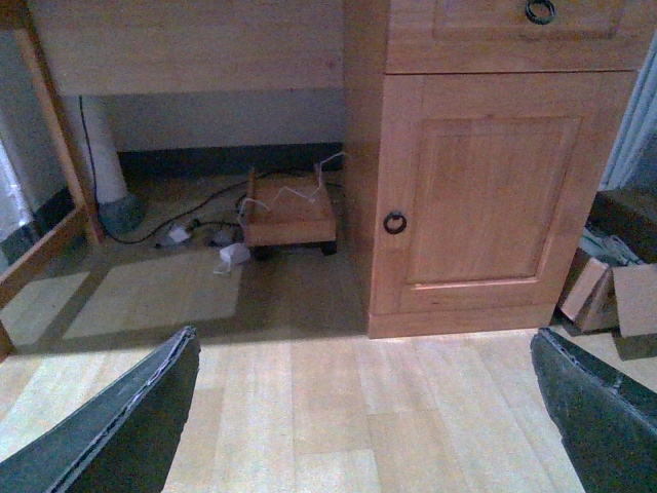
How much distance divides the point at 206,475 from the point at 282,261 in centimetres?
61.9

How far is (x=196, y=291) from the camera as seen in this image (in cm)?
105.0

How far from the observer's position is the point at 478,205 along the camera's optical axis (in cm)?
73.4

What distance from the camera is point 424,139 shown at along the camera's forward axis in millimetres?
669

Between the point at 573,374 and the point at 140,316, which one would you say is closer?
the point at 573,374

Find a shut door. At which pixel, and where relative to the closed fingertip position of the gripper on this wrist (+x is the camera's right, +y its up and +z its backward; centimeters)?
(482, 195), offset (26.5, 12.1, -62.2)

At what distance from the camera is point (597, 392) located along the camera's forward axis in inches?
3.08

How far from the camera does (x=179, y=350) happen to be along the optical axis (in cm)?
8.8

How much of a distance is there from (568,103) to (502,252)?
27.7 centimetres

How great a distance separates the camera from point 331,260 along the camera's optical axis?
115.3cm

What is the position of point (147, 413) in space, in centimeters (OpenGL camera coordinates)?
(-3.4, -3.0, -7.6)

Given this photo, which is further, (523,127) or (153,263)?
(153,263)

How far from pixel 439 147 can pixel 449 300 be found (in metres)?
0.312

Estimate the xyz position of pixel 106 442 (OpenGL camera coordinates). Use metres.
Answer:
(-0.036, -0.031, -0.065)

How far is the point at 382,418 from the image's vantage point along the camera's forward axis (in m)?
0.717

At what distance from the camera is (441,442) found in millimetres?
672

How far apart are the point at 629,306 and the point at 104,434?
97.2 centimetres

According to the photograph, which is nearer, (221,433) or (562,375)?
(562,375)
